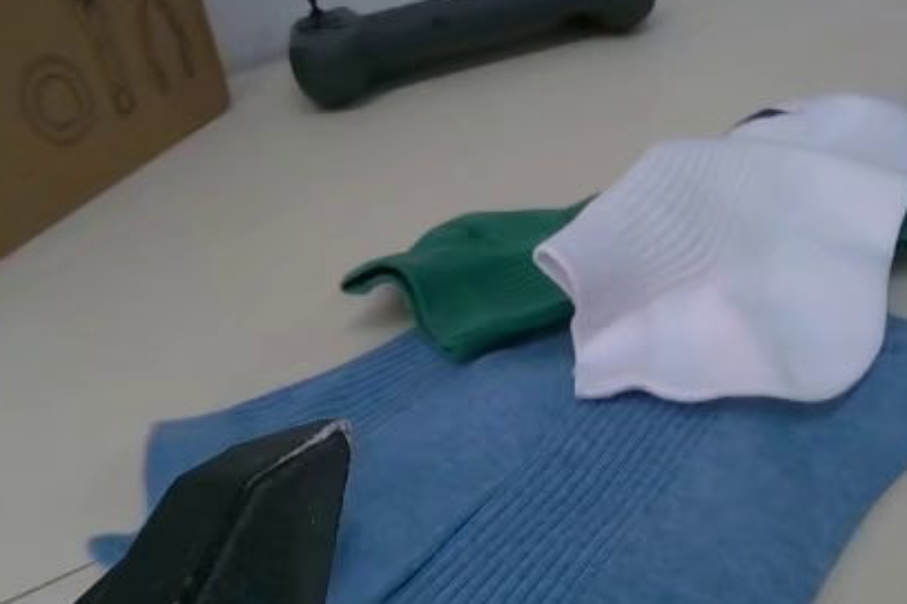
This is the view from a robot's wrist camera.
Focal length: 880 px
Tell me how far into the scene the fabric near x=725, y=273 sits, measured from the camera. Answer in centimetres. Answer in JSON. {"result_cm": 24.0}
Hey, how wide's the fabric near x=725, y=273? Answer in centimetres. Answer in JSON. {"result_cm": 10.2}
